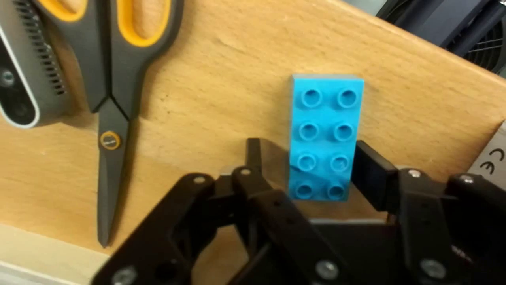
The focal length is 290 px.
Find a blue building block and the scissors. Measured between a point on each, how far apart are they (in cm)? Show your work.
Blue building block: pixel (327, 93), depth: about 14.0 cm
Scissors: pixel (116, 54), depth: about 14.5 cm
Gap in the image plane: about 10.6 cm
Depth gap = 14.5 - 14.0 = 0.5 cm
Distance = sqrt(gap in the image plane^2 + depth gap^2) = sqrt(10.6^2 + 0.5^2) = 10.6 cm
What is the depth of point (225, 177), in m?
0.128
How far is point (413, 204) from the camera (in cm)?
9.5
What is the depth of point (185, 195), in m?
0.105
